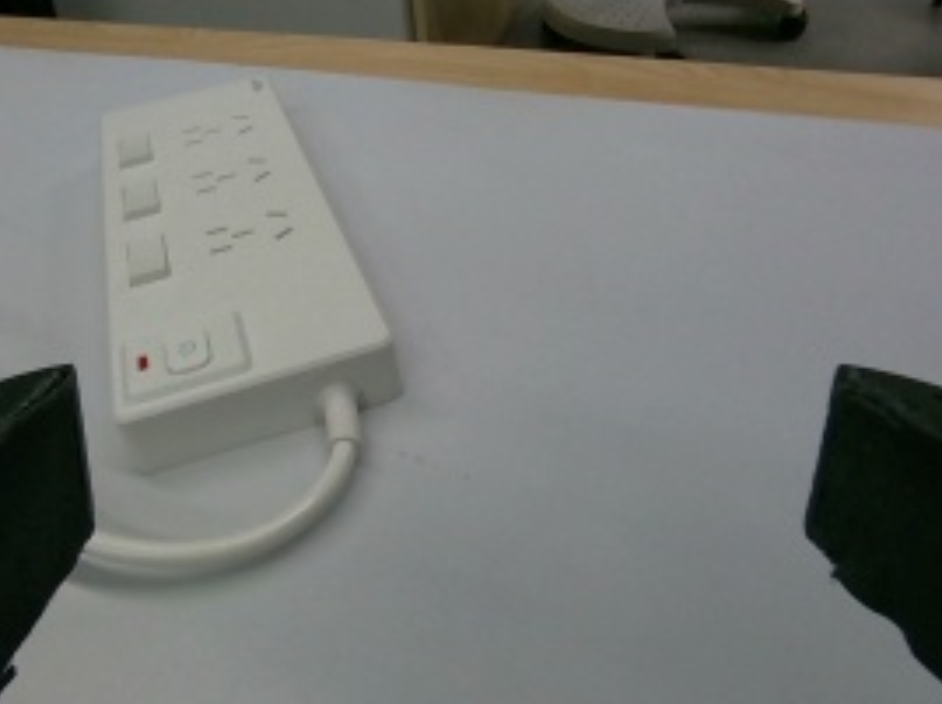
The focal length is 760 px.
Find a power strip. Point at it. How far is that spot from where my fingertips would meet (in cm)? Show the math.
Where the fingertips would meet: pixel (437, 383), depth ≈ 11.2 cm
Power strip: pixel (246, 320), depth ≈ 24.3 cm
Forward = object depth - fingertip depth = 24.3 - 11.2 = 13.1 cm
Right of the fingertips ≈ -5.0 cm
Down from the fingertips ≈ -1.2 cm
Total distance = sqrt(forward^2 + right^2 + down^2) = sqrt(13.1^2 + (-5.0)^2 + (-1.2)^2) = 14.1 cm
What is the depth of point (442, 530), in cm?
20.7
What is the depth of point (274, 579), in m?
0.20
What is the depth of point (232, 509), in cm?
22.0
